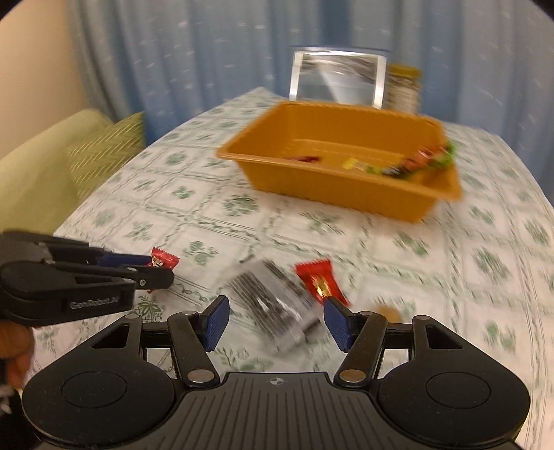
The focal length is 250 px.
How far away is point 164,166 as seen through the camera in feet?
1.392

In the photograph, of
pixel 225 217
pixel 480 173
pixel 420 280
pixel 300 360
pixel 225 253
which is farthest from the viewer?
pixel 480 173

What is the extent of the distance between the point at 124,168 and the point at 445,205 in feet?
1.844

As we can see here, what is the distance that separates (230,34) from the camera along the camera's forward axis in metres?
0.648

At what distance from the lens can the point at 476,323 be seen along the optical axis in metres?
0.163

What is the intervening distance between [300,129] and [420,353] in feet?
1.372

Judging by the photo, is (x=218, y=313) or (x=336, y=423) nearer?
(x=336, y=423)

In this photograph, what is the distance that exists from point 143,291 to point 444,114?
81.8 cm

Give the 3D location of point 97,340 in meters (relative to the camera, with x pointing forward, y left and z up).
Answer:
(0.064, 0.057, -0.032)

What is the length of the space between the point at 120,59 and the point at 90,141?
46.3cm

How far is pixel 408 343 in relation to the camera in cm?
7.8

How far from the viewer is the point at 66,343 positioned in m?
0.180

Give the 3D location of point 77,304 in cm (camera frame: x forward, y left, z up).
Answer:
(10.1, 10.2, -3.3)

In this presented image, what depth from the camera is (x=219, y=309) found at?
0.111m

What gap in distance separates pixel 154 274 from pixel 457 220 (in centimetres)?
32.5

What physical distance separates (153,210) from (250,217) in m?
0.143

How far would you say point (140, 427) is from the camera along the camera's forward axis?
3.6 cm

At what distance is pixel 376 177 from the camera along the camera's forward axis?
221mm

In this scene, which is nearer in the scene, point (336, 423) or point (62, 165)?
point (336, 423)

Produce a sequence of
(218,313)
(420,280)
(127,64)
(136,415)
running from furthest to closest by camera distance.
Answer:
(127,64), (420,280), (218,313), (136,415)

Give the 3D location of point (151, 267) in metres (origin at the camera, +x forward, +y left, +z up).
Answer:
(0.184, 0.097, -0.022)

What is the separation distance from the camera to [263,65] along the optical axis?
0.690 metres
